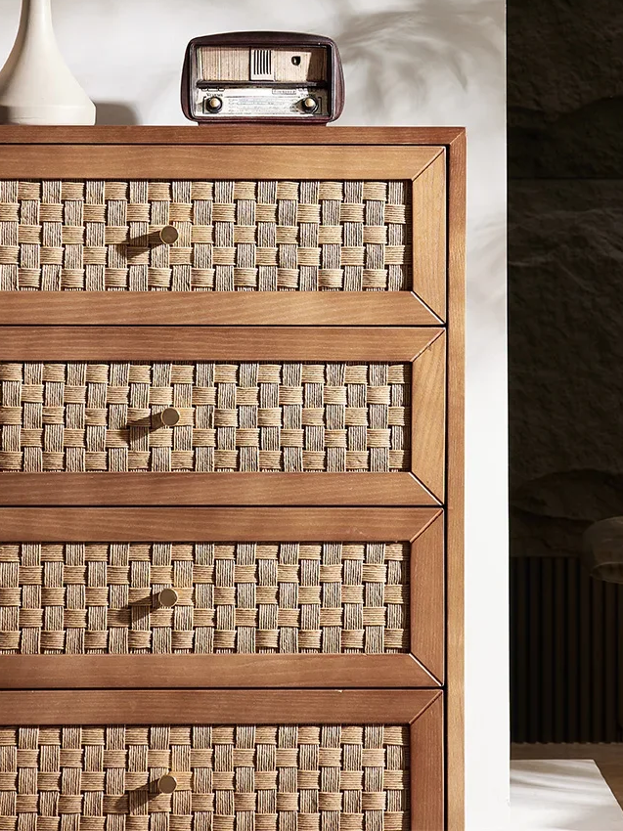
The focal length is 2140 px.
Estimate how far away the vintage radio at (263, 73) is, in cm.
247.3
